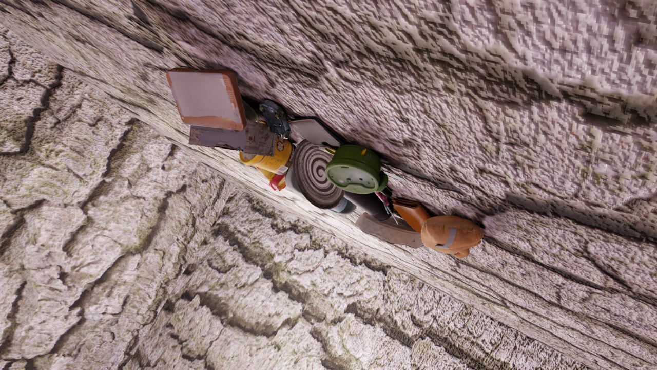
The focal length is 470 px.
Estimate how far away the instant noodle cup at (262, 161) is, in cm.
124.5
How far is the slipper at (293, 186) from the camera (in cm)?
127.3
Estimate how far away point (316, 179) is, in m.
1.120
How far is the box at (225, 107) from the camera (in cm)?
107.2
